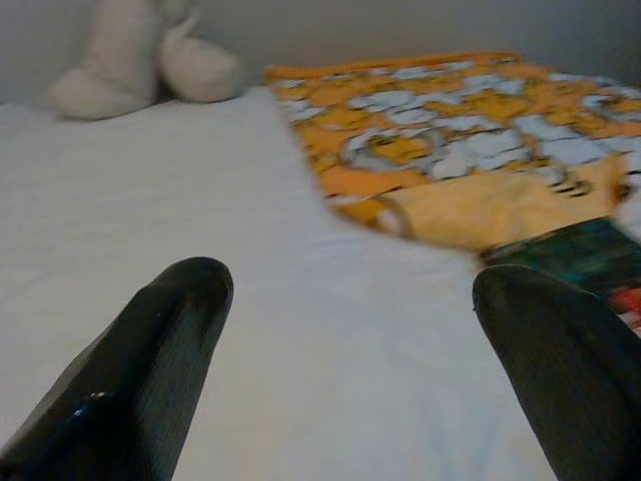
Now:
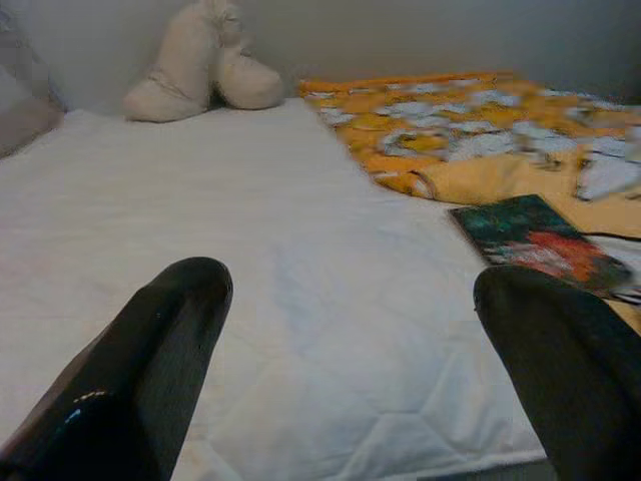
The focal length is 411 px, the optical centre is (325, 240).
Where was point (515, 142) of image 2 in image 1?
[521, 147]
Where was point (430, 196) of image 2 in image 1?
[403, 234]
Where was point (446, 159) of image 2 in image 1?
[428, 173]
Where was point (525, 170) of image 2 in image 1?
[536, 195]
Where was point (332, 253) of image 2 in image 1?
[250, 335]
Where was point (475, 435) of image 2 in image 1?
out of view
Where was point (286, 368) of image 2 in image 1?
out of view
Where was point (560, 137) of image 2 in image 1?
[580, 139]
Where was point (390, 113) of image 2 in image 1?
[366, 106]
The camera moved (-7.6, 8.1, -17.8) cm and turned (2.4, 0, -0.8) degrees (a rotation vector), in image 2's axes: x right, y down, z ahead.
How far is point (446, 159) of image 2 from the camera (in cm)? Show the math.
Same point in image 1: (428, 173)
Lens distortion: small
Corrected for the turn = (428, 173) rotated by (-2.4, 0, 0.8) degrees = (428, 192)
Shift in y = 192 - 159 = 33 px
Pixels from centre = 192 - 240 = -48 px
Depth = (focal length * move down - pixels from centre * move ahead) / shift = (411 * 8.1 - (-48) * (-17.8)) / 33 = (3329.1 - 854.4) / 33 = 2474.7 / 33 = 75.0 cm
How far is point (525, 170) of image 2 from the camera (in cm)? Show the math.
Same point in image 1: (536, 195)
Lens distortion: small
Corrected for the turn = (536, 195) rotated by (-2.4, 0, 0.8) degrees = (536, 215)
Shift in y = 215 - 170 = 45 px
Pixels from centre = 215 - 240 = -25 px
Depth = (focal length * move down - pixels from centre * move ahead) / shift = (411 * 8.1 - (-25) * (-17.8)) / 45 = (3329.1 - 445) / 45 = 2884.1 / 45 = 64.1 cm
